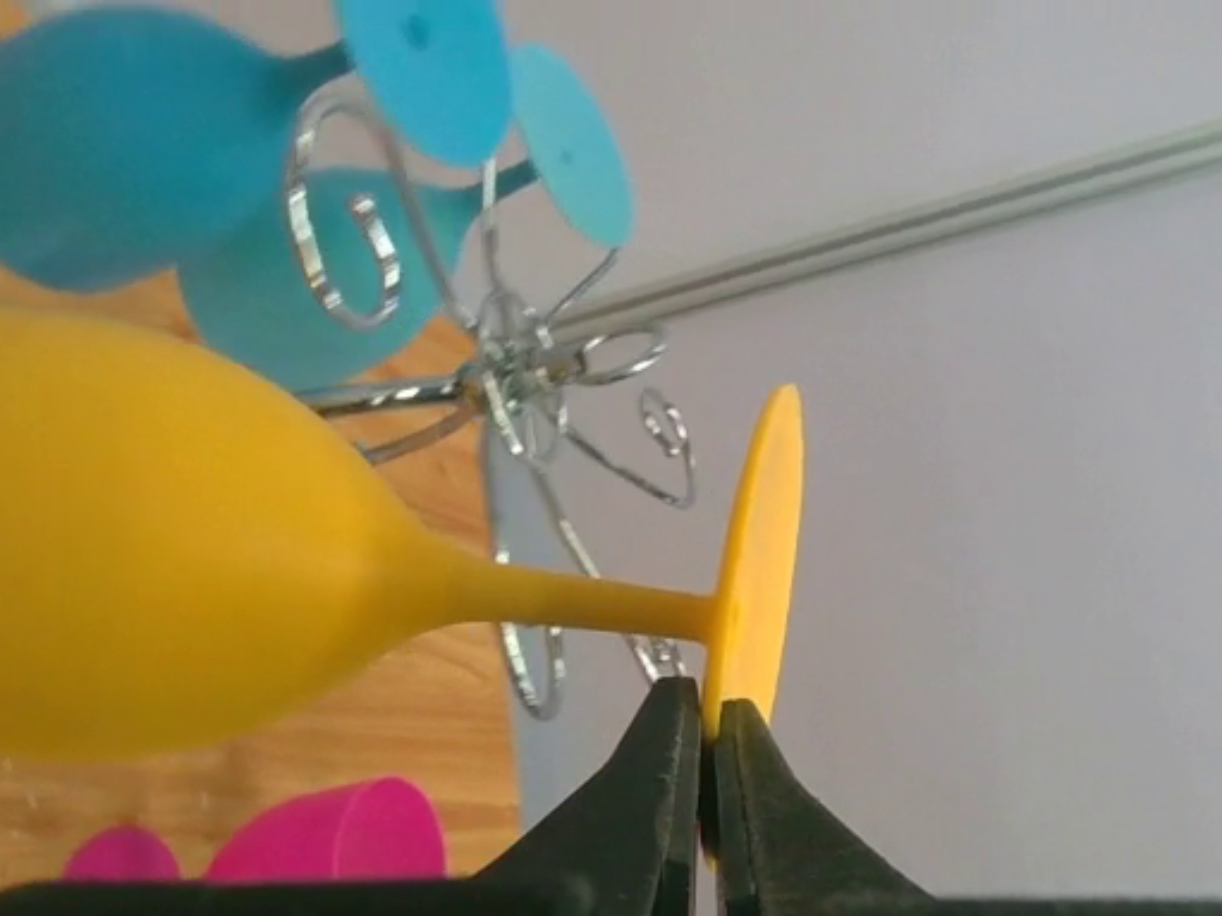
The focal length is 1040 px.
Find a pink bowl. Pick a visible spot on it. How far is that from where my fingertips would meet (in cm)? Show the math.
Where the fingertips would meet: at (704, 713), depth ≈ 14.9 cm
Pink bowl: at (390, 850), depth ≈ 50.0 cm
Forward = object depth - fingertip depth = 50.0 - 14.9 = 35.1 cm
Right of the fingertips ≈ -15.4 cm
Down from the fingertips ≈ 11.0 cm
Straight-line distance = sqrt(forward^2 + right^2 + down^2) = sqrt(35.1^2 + (-15.4)^2 + 11.0^2) = 39.9 cm
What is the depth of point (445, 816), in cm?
80.2
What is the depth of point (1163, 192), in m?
0.88
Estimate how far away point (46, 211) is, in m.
0.31
